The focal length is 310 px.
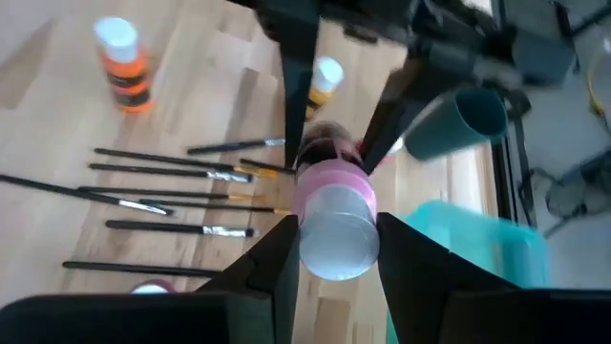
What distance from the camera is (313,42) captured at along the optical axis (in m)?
0.140

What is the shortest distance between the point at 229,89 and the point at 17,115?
195 millimetres

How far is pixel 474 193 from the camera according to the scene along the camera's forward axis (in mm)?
456

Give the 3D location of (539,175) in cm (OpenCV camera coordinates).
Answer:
(137.6, 1.8, 184.6)

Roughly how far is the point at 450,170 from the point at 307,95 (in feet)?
1.195

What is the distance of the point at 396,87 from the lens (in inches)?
6.48

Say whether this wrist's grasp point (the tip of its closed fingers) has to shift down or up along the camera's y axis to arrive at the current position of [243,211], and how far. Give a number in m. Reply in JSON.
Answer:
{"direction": "down", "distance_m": 0.022}

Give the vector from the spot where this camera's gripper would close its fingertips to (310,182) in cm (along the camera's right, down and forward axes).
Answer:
(-1.1, -1.5, 0.7)

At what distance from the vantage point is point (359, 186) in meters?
0.116

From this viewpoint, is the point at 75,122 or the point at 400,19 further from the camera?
the point at 75,122

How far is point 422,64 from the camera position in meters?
0.146

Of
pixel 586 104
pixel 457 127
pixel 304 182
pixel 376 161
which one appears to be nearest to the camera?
pixel 304 182

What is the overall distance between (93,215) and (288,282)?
0.271 meters

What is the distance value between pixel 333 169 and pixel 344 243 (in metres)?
0.032

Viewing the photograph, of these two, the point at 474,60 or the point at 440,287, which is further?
the point at 474,60

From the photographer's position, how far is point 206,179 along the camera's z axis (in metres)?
0.319

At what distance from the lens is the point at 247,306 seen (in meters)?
0.045

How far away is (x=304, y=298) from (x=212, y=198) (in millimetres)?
139

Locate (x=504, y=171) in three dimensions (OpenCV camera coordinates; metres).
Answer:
(0.297, -0.001, 0.473)

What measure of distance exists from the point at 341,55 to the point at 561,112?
2.565 m

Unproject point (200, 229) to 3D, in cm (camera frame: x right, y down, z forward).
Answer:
(-10.7, 5.5, 29.7)

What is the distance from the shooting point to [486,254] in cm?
42.3

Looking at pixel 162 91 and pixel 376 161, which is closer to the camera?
pixel 376 161

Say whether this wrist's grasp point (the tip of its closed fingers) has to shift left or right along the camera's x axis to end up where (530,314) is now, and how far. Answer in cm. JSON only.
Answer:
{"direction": "right", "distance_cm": 1.8}

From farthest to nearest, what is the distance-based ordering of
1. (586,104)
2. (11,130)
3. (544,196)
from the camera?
(586,104)
(544,196)
(11,130)

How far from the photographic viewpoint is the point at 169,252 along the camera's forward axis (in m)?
0.285

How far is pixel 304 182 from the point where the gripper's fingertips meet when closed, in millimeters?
22
